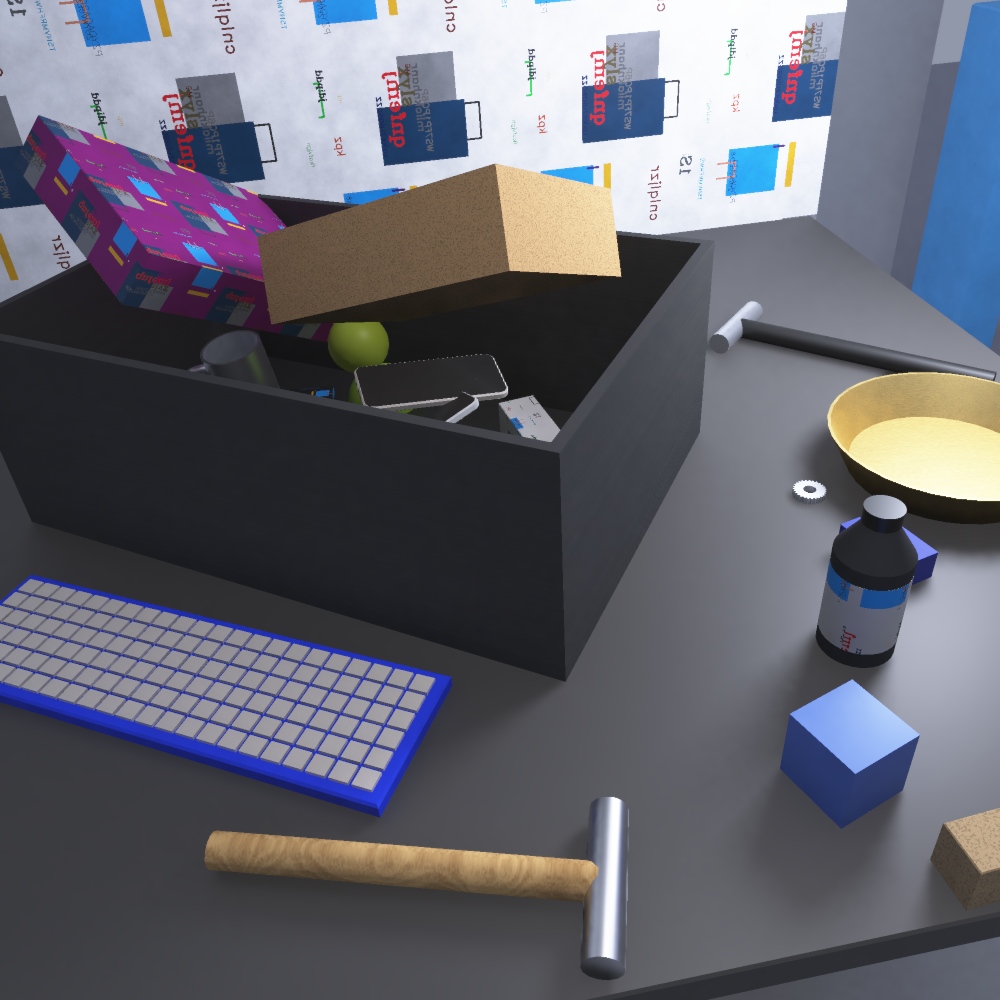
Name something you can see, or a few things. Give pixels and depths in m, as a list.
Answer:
- bin (441, 249): 0.752 m
- gear (809, 497): 0.917 m

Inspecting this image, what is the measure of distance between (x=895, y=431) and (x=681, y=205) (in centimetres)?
65.4

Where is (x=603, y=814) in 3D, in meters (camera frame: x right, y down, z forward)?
(0.069, 0.209, 0.618)

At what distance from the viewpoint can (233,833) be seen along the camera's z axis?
62.7 centimetres

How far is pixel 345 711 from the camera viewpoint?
28.21 inches

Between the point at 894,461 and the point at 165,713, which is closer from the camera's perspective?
the point at 165,713

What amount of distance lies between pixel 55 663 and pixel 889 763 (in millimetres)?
650

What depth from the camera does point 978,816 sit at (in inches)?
23.02

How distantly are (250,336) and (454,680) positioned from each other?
51.2cm

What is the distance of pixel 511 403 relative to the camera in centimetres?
102.8

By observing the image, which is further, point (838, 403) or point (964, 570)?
point (838, 403)

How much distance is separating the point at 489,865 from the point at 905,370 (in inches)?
31.51

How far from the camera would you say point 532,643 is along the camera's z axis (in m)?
0.741

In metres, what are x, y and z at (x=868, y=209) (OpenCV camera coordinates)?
(1.037, -0.818, 2.625)

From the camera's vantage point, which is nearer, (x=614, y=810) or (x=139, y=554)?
(x=614, y=810)

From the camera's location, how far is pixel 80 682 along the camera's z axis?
29.87 inches

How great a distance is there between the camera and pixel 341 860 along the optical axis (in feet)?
1.986

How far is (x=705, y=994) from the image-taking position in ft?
1.858
